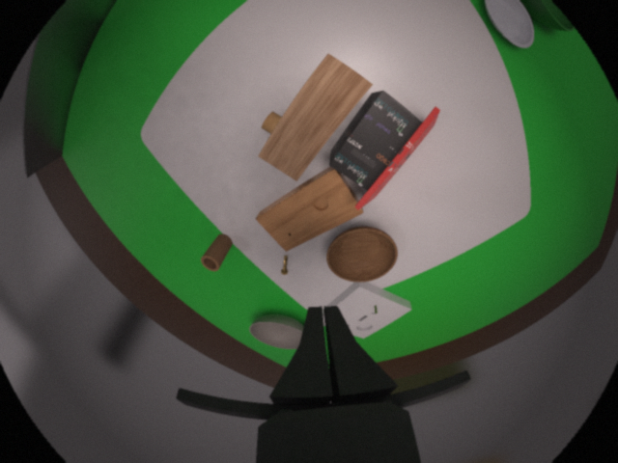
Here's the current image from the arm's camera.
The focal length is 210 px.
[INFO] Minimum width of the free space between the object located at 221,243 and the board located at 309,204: 2.9in
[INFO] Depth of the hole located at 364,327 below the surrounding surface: 0.3in
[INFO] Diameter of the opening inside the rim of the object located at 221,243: 0.8in
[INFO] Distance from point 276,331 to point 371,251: 12.7in
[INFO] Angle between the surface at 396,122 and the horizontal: 0 deg
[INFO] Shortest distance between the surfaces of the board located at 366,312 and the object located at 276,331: 1.0in
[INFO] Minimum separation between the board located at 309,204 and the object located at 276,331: 6.8in
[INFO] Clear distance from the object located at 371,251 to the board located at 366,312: 1.0in
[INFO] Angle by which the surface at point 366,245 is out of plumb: 90 deg
